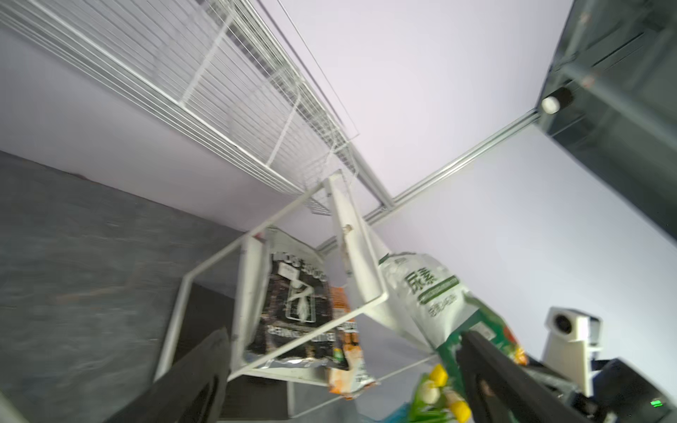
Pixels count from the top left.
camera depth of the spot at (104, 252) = 14.6 inches
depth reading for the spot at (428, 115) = 23.9 inches
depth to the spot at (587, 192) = 26.7 inches
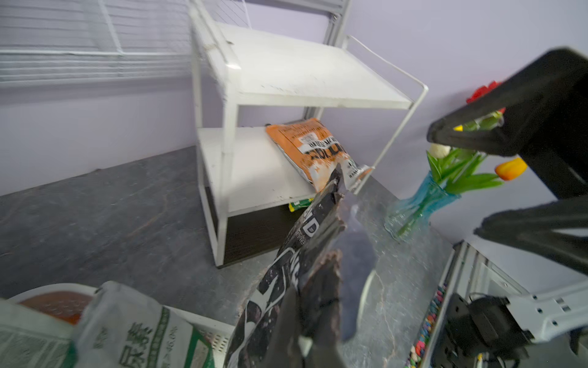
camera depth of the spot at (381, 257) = 21.3 inches
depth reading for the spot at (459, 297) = 20.5 inches
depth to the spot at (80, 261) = 14.1 inches
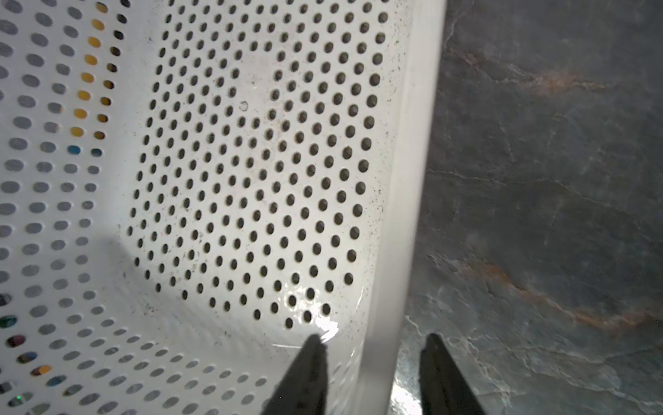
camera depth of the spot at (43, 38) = 7.7 inches
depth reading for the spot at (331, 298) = 6.9 inches
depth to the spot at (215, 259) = 8.1 inches
